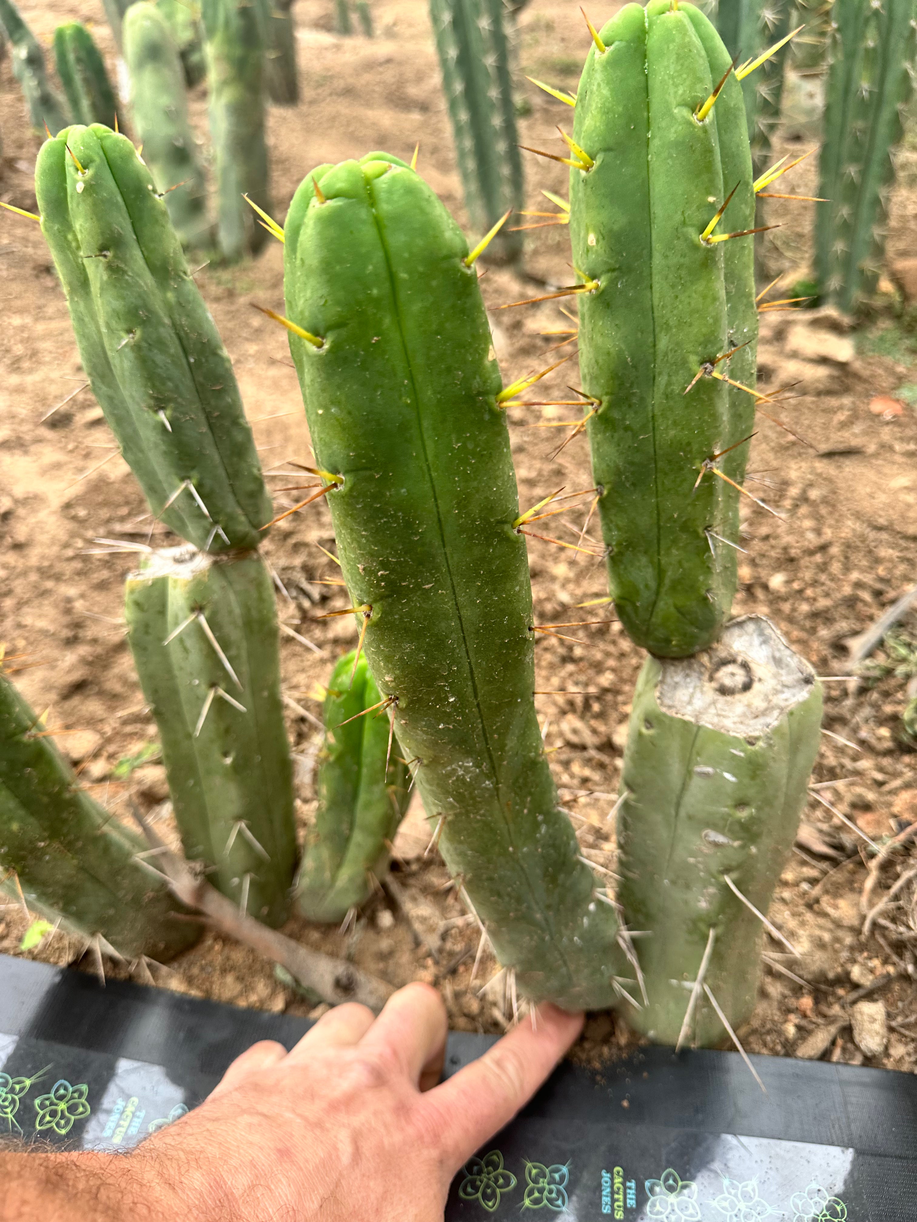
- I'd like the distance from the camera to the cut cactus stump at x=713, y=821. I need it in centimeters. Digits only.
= 38.3
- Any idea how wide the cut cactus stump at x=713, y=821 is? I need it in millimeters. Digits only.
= 61
